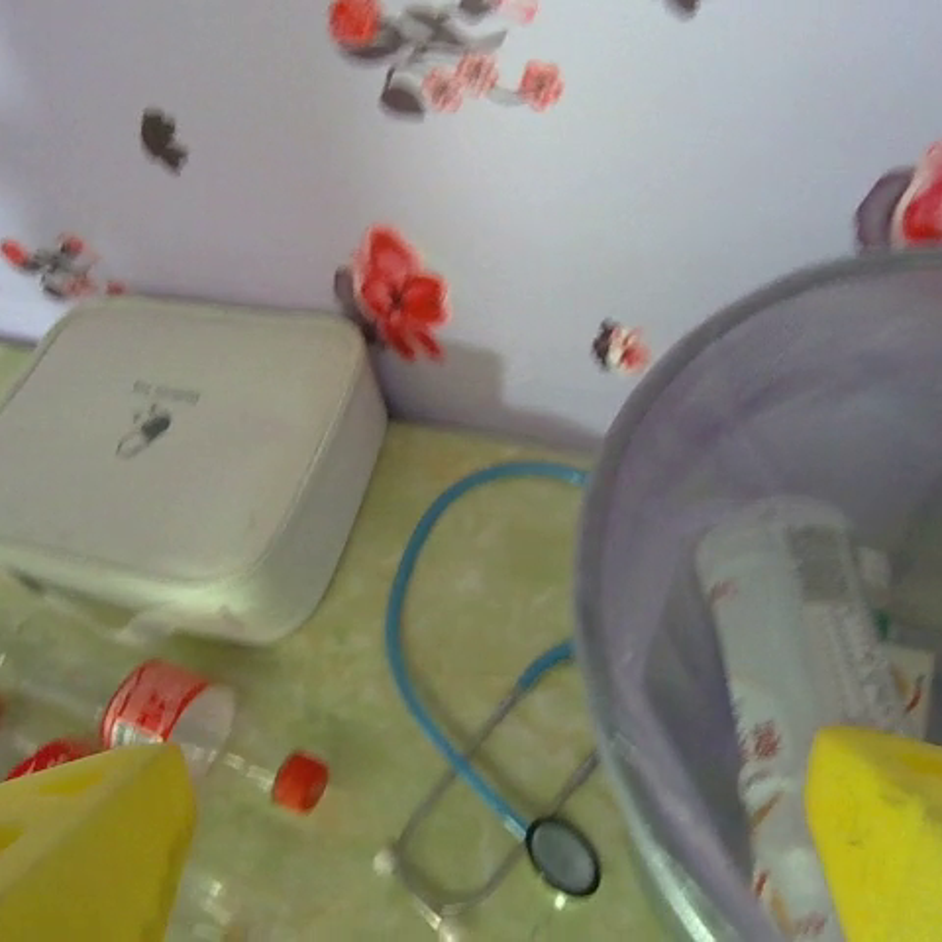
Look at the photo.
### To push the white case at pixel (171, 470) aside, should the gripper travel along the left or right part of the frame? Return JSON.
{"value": "left"}

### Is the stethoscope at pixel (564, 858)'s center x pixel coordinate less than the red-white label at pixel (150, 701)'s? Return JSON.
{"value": "no"}

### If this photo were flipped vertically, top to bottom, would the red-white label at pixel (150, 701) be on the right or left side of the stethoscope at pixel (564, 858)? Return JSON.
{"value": "left"}

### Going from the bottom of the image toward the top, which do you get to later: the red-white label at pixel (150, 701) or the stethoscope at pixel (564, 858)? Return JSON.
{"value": "the red-white label"}

